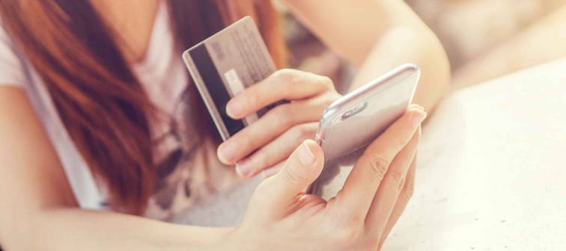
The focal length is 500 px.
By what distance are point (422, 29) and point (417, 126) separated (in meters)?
0.32

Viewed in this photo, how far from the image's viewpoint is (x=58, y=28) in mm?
625

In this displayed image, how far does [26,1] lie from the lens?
0.59 metres

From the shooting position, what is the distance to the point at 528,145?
23.8 inches

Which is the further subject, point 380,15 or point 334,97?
point 380,15

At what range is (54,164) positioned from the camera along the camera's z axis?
61cm

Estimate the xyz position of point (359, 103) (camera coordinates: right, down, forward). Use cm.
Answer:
(6, -2, 41)

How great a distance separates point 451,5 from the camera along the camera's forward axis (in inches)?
37.6

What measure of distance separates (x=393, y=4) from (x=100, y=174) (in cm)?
50

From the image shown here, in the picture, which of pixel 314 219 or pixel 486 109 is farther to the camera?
pixel 486 109

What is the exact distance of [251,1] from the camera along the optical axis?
779mm

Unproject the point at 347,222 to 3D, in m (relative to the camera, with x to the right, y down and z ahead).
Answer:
(0.05, 0.08, 0.42)

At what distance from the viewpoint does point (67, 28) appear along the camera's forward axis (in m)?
0.64

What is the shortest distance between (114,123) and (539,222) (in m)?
0.54

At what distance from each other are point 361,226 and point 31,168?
0.38 metres

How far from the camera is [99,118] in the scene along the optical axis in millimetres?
683

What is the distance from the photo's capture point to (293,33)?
1.01 meters

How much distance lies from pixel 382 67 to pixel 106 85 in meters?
0.37

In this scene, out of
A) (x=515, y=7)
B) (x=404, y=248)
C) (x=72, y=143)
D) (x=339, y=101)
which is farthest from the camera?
(x=515, y=7)

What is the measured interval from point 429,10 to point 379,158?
604mm

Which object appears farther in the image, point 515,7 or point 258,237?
point 515,7

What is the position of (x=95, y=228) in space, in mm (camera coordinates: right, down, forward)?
(-199, 109, 531)

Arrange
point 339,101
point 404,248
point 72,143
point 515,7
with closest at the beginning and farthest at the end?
1. point 339,101
2. point 404,248
3. point 72,143
4. point 515,7
